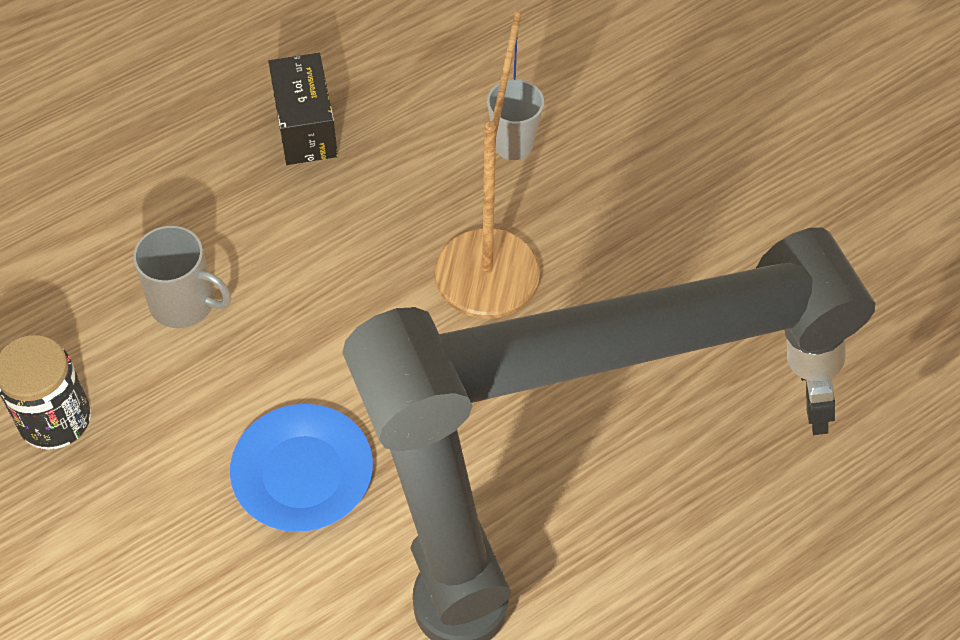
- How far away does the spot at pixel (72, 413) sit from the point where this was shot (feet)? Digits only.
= 5.9
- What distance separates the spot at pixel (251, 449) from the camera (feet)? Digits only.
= 6.0
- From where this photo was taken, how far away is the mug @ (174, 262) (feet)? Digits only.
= 6.4
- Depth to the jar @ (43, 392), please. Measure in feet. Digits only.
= 5.7
